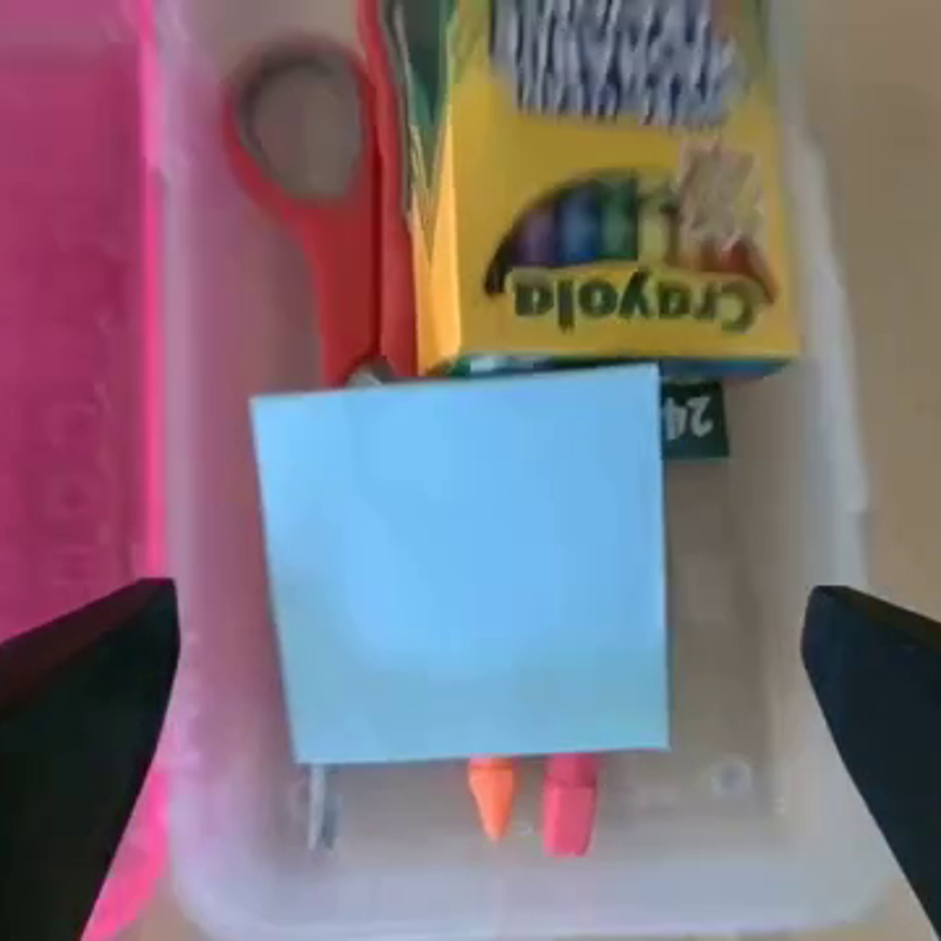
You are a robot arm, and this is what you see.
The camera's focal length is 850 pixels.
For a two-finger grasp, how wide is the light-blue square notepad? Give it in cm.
7.4 cm
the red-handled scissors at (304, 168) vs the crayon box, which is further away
the red-handled scissors
